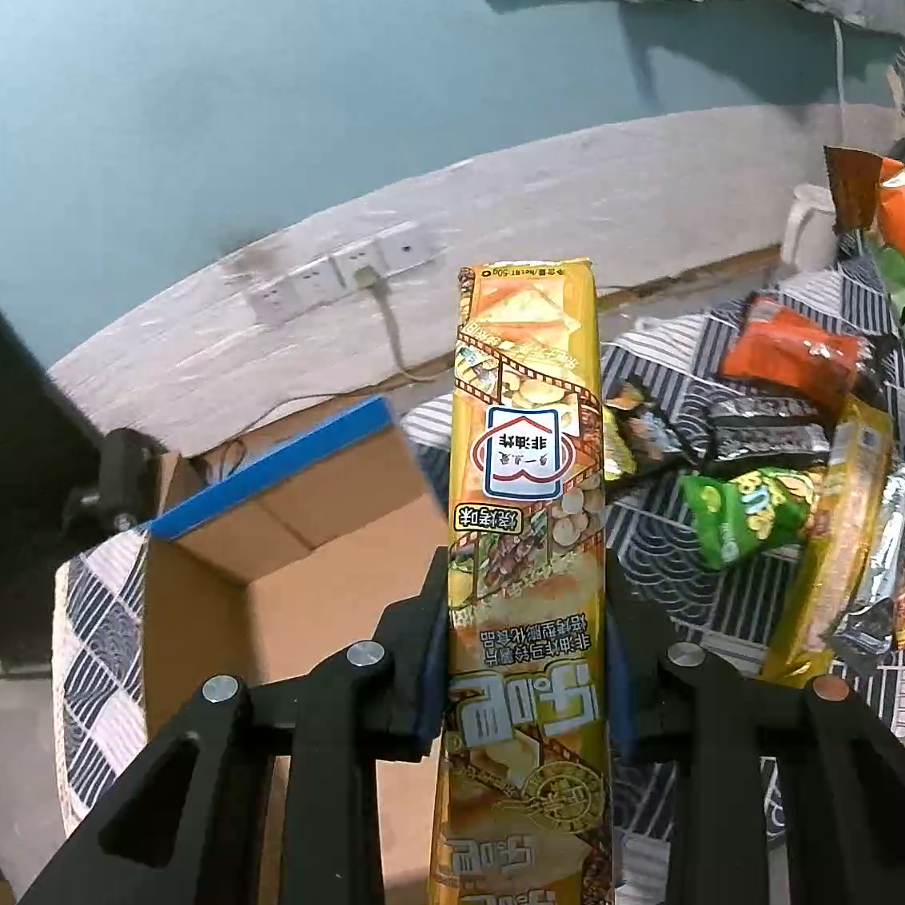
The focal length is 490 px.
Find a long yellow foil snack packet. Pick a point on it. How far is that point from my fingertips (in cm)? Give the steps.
Where the fingertips would meet: at (520, 561), depth: about 13.1 cm
Long yellow foil snack packet: at (525, 504), depth: about 10.3 cm
Forward = object depth - fingertip depth = 10.3 - 13.1 = -2.8 cm
Right of the fingertips: about 0.1 cm
Down from the fingertips: about -2.0 cm
Total distance = sqrt(forward^2 + right^2 + down^2) = sqrt((-2.8)^2 + 0.1^2 + (-2.0)^2) = 3.4 cm
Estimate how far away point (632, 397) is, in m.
0.374
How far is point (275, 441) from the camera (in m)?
0.974
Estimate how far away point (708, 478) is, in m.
0.333
